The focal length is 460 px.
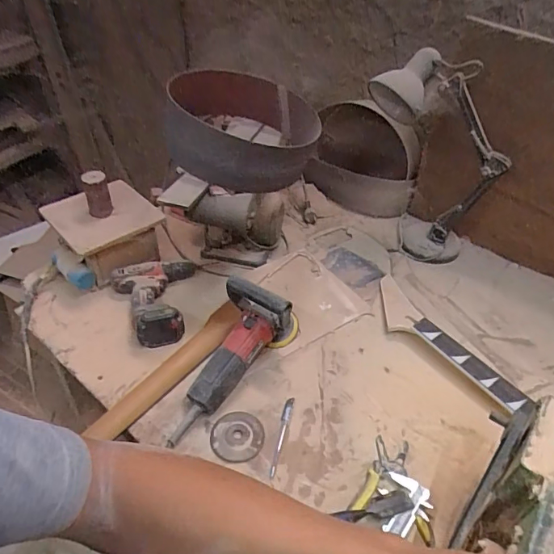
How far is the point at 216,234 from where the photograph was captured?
3.431ft

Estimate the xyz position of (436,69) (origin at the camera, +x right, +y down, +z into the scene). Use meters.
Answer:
(0.313, -0.406, 0.894)

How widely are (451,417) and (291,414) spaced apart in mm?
276

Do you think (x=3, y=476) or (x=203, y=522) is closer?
(x=3, y=476)

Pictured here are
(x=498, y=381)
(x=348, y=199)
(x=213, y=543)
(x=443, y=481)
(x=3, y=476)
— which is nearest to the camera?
(x=3, y=476)

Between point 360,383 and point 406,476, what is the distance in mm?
177

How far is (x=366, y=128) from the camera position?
4.057 feet

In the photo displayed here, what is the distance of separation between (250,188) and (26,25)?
1.430m

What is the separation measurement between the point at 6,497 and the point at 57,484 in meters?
0.030

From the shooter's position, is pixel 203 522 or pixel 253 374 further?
pixel 253 374

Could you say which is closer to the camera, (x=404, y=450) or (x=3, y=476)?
(x=3, y=476)

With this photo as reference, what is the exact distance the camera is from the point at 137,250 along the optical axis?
3.281ft

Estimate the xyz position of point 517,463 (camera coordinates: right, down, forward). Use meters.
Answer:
(0.254, 0.197, 0.482)

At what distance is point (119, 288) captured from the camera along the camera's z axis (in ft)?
3.159

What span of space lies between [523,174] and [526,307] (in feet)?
0.935

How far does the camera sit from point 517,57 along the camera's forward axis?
2.697ft

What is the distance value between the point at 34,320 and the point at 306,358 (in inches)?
21.64

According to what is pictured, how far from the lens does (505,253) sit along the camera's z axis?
1101 millimetres

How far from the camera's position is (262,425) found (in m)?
0.782

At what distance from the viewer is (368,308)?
979 mm

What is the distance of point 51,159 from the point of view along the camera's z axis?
1.875m

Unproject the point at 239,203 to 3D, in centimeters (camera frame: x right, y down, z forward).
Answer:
(-6.8, -13.3, 83.0)

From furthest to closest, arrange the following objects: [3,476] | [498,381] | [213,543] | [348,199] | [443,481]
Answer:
[348,199] → [498,381] → [443,481] → [213,543] → [3,476]
